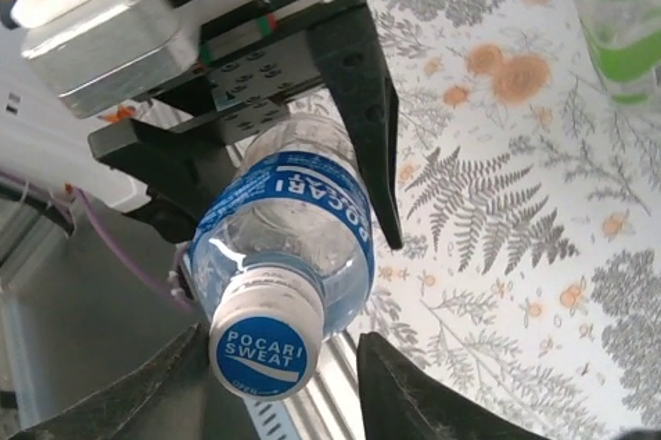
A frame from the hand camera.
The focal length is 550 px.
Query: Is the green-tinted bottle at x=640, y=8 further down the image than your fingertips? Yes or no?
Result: No.
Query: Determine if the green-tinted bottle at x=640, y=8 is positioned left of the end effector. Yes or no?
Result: no
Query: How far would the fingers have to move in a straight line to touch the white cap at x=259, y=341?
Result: The gap from the gripper tips to the white cap at x=259, y=341 is around 0.9 cm.
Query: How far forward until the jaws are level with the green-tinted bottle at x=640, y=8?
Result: The gripper's remaining advance to be level with the green-tinted bottle at x=640, y=8 is 23.2 cm.
